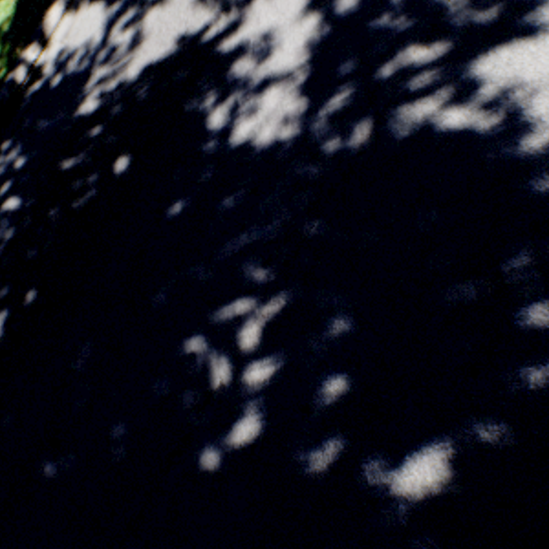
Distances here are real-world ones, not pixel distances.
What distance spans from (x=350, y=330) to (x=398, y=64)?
1.77m

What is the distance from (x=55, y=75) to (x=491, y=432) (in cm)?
543

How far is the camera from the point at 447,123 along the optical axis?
11.4ft

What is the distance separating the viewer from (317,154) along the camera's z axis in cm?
394

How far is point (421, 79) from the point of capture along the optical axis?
144 inches

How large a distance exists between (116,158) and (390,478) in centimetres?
351

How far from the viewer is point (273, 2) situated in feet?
15.0

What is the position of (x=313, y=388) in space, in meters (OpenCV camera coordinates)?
(0.23, 0.67, 3.52)

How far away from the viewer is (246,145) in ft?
14.2

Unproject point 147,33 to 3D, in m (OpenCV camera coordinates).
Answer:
(-1.20, -2.28, 5.39)

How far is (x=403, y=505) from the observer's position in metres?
3.08

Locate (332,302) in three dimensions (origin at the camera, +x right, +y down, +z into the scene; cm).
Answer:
(35, 16, 360)

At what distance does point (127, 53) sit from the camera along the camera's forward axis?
547 cm

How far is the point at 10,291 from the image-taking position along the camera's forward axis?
5442mm

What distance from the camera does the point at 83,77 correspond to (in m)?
5.77

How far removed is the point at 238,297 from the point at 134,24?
3209 millimetres
